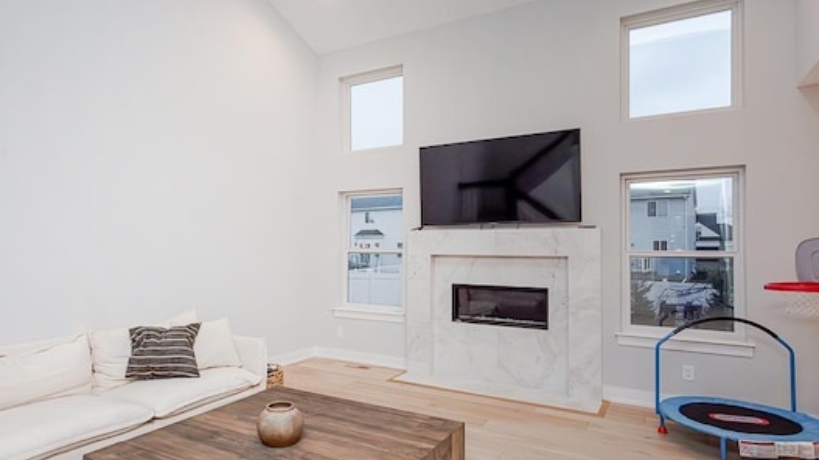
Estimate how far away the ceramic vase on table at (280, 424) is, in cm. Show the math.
Edge pixels: (257, 424), (304, 424)
Actual span ≈ 21.6 cm
Span in pixels = 304 - 257 = 47 px
Focal length ≈ 480 px
Depth = focal length · actual span / span in pixels = 480 · 21.6 / 47 = 220.6 cm
